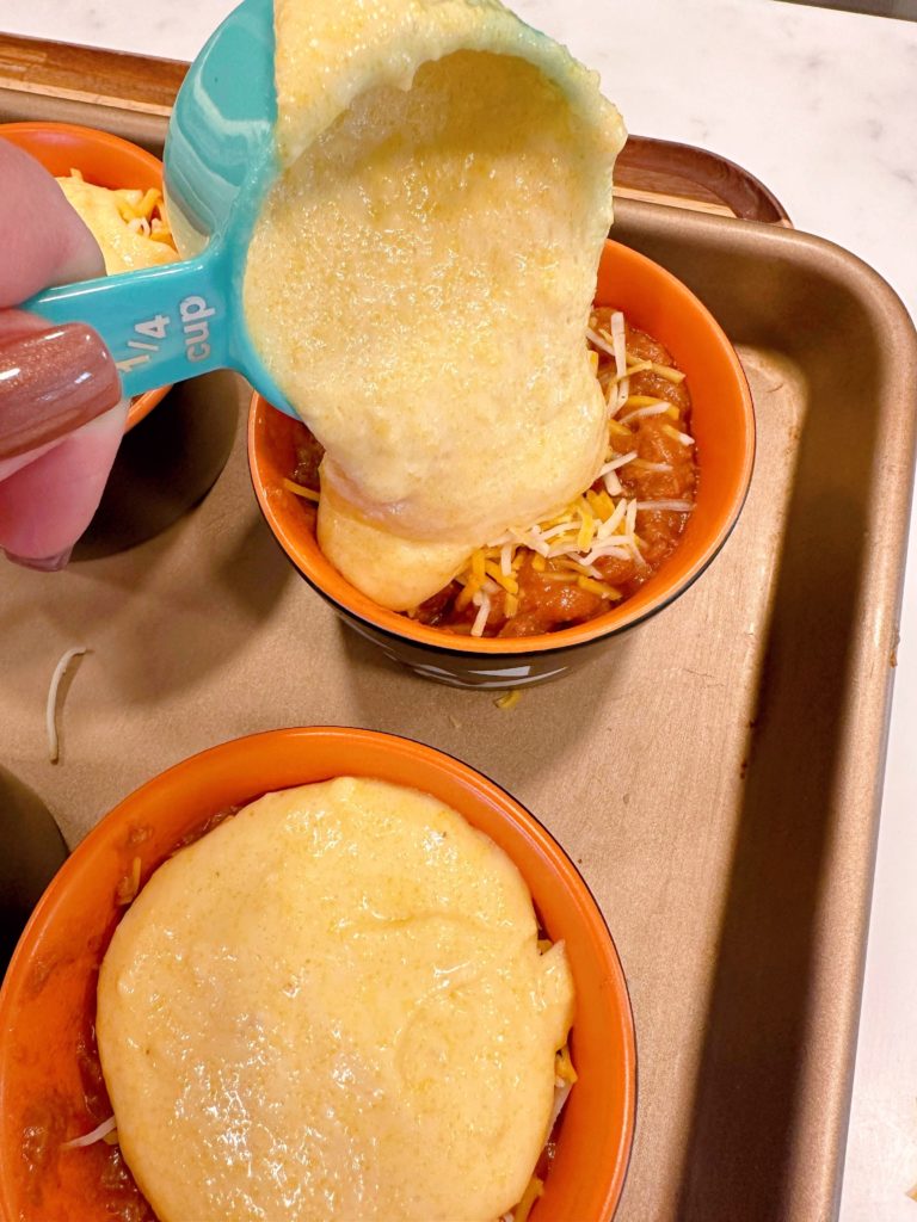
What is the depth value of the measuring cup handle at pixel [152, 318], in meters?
0.230 m
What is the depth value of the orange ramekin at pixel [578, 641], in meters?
0.270 m
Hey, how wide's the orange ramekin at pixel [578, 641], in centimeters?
10.7 cm
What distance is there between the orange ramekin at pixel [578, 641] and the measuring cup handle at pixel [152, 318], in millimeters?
109 mm
